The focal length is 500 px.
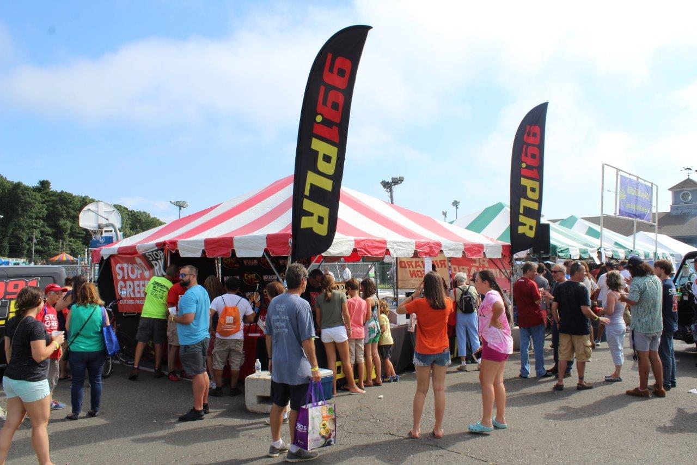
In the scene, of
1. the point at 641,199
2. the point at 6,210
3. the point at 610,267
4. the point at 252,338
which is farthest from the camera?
the point at 6,210

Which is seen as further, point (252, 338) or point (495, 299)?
point (252, 338)

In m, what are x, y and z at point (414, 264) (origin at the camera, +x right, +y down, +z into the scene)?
(1.89, 0.90, 14.16)

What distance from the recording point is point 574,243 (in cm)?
1900

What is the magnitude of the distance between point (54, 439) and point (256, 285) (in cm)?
461

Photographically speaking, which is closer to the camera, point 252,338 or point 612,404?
point 612,404

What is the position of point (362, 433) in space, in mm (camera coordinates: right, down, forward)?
(144, 2083, 5152)

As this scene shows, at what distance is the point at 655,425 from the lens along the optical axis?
5.29 meters

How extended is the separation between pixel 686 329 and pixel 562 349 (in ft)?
12.2

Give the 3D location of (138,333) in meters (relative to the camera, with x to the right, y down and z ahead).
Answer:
(-3.33, 1.60, 7.89)

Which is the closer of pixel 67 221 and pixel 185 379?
pixel 185 379

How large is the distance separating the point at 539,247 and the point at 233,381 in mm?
7263

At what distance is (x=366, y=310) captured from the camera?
22.9ft

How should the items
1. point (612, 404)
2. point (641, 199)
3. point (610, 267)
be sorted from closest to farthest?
point (612, 404) < point (610, 267) < point (641, 199)

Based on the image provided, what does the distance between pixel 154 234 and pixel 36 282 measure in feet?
7.59

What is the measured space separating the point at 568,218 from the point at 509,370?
19679 millimetres

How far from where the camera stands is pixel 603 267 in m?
12.3

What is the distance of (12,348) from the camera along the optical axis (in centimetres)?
397

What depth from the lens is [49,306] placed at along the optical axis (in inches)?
229

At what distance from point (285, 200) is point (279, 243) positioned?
2072mm

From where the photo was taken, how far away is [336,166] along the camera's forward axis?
6.77m

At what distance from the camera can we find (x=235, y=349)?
6746 millimetres

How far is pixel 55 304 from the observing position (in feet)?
23.7
